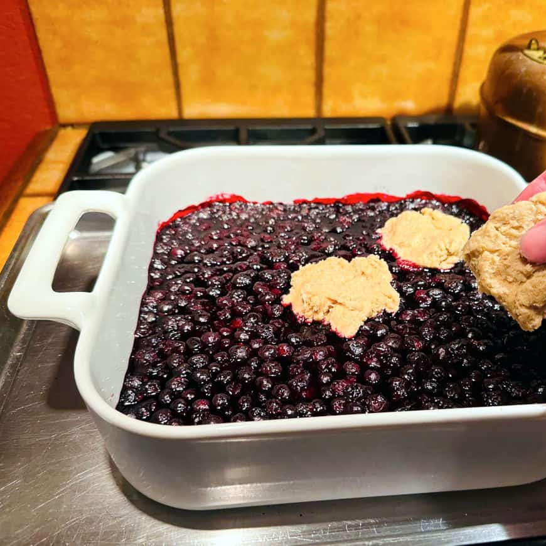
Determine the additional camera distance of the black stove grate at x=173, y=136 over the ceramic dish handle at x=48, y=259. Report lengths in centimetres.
18.0 cm
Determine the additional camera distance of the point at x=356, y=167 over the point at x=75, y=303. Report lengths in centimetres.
13.1 cm
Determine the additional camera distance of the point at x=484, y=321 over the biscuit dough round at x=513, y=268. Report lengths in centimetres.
5.0 cm
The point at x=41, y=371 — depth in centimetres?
33.9 cm
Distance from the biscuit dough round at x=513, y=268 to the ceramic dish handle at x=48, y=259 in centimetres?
19.7 cm
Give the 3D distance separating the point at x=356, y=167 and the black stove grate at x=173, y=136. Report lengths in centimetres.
13.9 cm
